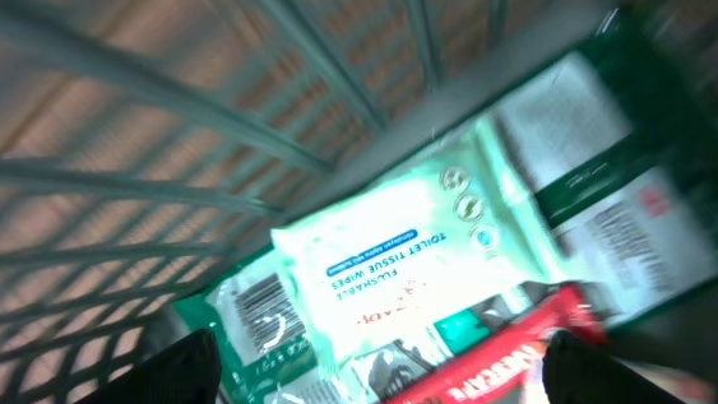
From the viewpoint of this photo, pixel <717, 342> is 18.8 cm away.
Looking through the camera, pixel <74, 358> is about 20.9 cm away.
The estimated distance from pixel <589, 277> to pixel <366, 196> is 11.9 cm.
